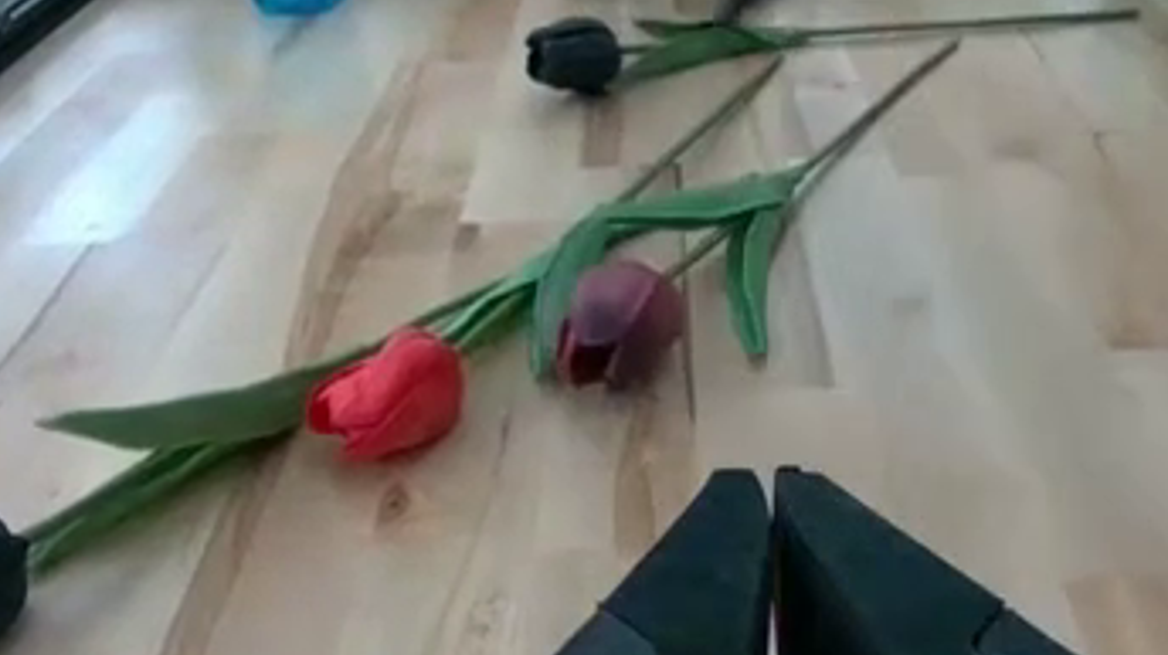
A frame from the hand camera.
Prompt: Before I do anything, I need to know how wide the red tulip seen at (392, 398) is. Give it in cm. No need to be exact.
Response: Roughly 4 centimetres

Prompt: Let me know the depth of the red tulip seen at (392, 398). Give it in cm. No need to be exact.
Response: Roughly 31 centimetres

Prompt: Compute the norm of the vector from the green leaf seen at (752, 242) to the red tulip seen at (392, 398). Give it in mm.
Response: Roughly 154 millimetres

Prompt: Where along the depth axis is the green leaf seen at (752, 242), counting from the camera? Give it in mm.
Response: Roughly 406 millimetres

